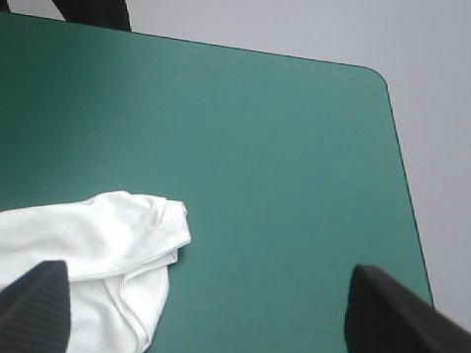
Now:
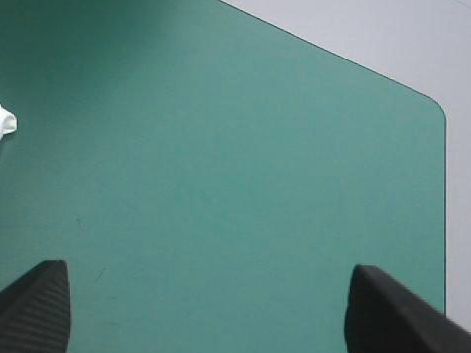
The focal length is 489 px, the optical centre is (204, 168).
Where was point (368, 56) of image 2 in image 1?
[331, 41]
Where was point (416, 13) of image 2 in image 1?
out of view
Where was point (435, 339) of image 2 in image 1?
on the gripper
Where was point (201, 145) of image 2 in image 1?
[146, 176]
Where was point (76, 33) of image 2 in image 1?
[3, 104]
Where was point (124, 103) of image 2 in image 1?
[62, 157]
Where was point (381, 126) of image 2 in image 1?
[324, 109]
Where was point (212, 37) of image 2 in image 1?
[138, 71]
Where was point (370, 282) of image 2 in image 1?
on the gripper
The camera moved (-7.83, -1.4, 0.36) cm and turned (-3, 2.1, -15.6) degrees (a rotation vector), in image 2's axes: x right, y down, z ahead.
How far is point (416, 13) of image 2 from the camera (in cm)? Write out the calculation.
Same point in image 1: out of view, so can't triangulate
Depth ≈ 199.4 cm
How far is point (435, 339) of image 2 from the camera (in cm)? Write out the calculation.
Same point in image 1: it moves with the camera, so can't triangulate
Depth ≈ 8.6 cm
